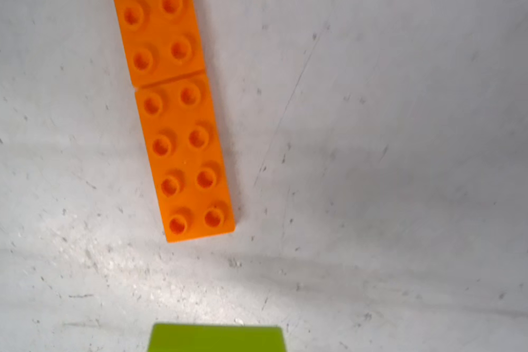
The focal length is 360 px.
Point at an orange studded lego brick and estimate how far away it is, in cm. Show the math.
Location: (173, 105)
Edges: (150, 165), (221, 151)
Size in pixels = sqrt((221 - 150)**2 + (165 - 151)**2) = 72 px
Real size ~ 3.1 cm
Depth = focal length * real size / size in pixels = 360 * 3.1 / 72 = 15.5 cm
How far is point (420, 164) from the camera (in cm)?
14.8
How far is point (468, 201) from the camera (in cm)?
14.8
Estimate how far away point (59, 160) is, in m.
0.169
